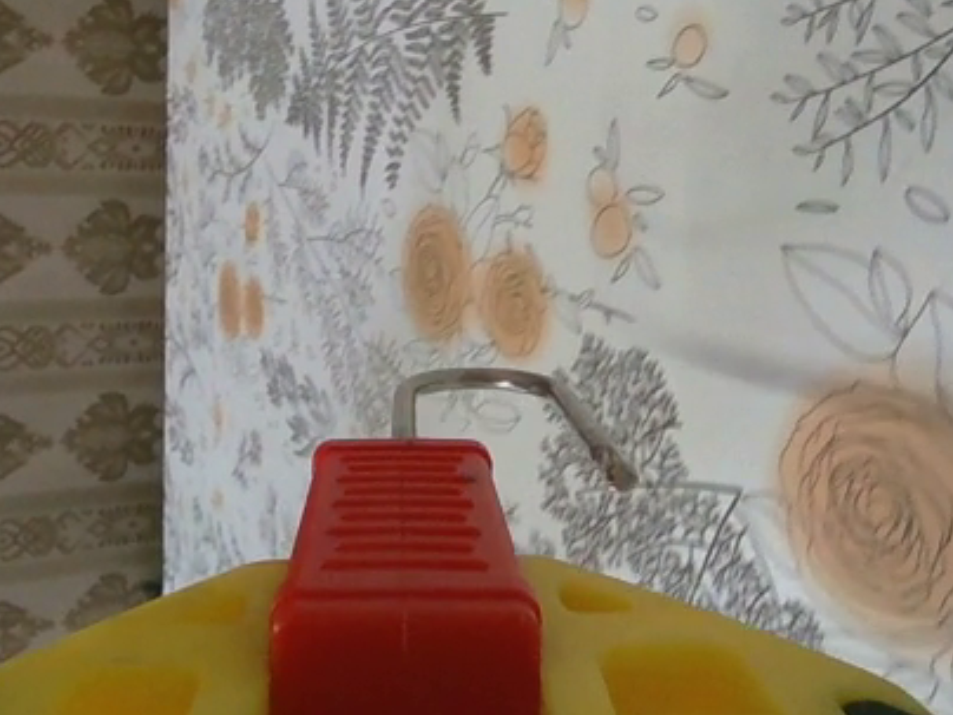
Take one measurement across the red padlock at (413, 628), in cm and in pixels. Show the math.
True span ≈ 2.0 cm
Opposite edges: (272, 628), (541, 628)
Span in pixels = 541 - 272 = 269 px
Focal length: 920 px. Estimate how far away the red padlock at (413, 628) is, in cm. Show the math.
Depth = focal length × true span / span in pixels = 920 × 2.0 / 269 = 6.8 cm
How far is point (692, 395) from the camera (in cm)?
17.8
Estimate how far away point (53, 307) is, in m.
0.646
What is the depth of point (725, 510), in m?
0.171
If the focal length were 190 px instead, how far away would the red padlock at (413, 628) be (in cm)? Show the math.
Depth = focal length × true span / span in pixels = 190 × 2.0 / 269 = 1.4 cm
